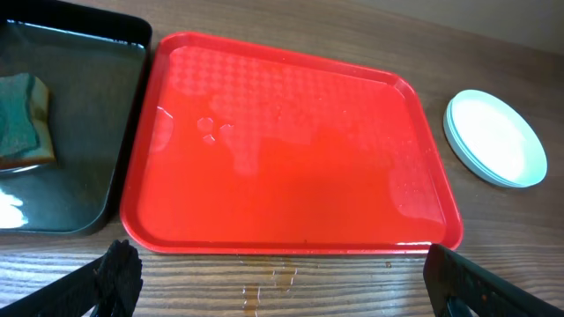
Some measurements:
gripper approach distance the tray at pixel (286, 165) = 9.6 in
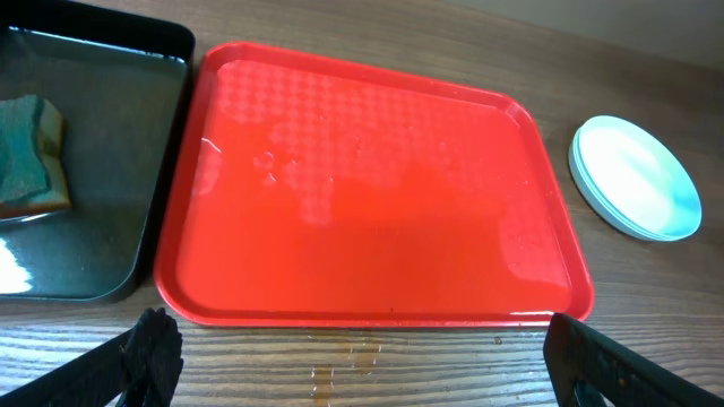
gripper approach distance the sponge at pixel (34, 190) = 6.3 in
